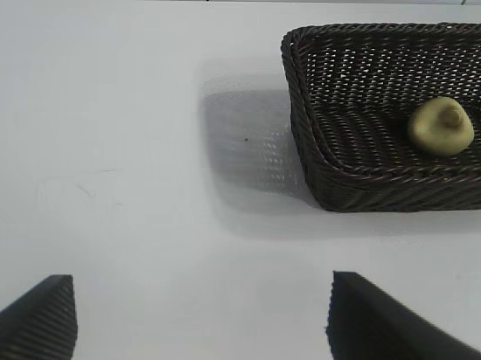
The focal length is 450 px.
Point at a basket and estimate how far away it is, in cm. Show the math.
Position in the image: (359, 78)
Edge pixels: (381, 24), (381, 211)
Span in the image = 211 − 24 = 187 px
Actual span ≈ 18.4 cm
Depth = focal length × actual span ÷ span in the image = 450 × 18.4 ÷ 187 = 44.3 cm
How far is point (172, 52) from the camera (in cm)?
58.3
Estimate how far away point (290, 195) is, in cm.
44.9
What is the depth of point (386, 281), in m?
0.40
